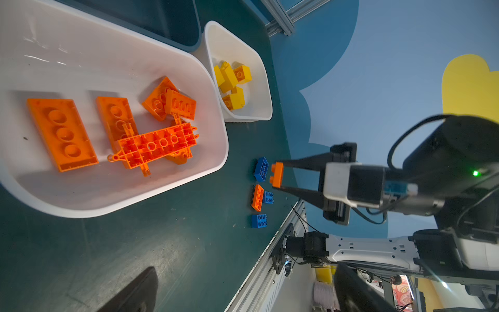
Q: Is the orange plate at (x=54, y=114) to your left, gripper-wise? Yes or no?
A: Yes.
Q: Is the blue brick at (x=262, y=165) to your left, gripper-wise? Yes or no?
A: No.
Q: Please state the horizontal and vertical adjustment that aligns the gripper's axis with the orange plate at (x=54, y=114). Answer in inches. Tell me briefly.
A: Move 7.1 inches to the left and 2.3 inches up.
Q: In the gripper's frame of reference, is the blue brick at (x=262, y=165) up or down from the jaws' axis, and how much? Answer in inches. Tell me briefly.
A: Shift 4.9 inches down.
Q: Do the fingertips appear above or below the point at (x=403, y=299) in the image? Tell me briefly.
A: In the image, the fingertips are above the point at (x=403, y=299).
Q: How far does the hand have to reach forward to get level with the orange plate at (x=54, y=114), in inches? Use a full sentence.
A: The approach depth from the fingertips to the orange plate at (x=54, y=114) is about 4.5 inches.
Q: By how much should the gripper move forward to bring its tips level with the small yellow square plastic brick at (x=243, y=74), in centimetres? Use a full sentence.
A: In the gripper's forward direction, the gap from the tips to the small yellow square plastic brick at (x=243, y=74) measures 43.1 centimetres.
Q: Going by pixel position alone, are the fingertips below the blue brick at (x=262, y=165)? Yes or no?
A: Yes.
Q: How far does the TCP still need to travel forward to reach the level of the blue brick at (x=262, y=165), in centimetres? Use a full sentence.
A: The forward distance from the fingertips along the gripper's axis to the blue brick at (x=262, y=165) is 39.5 centimetres.
